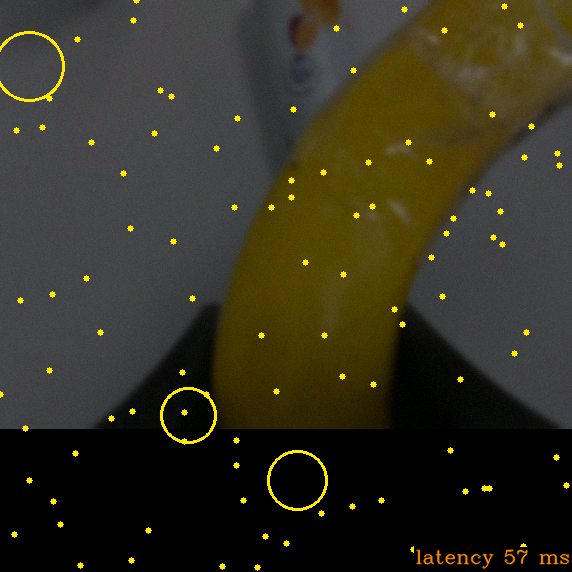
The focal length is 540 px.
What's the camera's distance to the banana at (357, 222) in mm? Approximately 83 millimetres
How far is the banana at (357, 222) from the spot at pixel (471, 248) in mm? Approximately 246 millimetres
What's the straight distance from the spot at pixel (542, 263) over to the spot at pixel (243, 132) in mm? Approximately 187 millimetres
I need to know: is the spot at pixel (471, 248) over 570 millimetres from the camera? No
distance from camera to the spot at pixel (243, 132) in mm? Approximately 332 millimetres
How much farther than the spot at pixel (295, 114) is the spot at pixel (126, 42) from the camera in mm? Approximately 59 millimetres
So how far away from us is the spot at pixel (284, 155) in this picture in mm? Approximately 328 millimetres
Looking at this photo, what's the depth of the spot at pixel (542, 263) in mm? Approximately 303 millimetres
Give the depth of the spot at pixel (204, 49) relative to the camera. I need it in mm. Approximately 334 millimetres
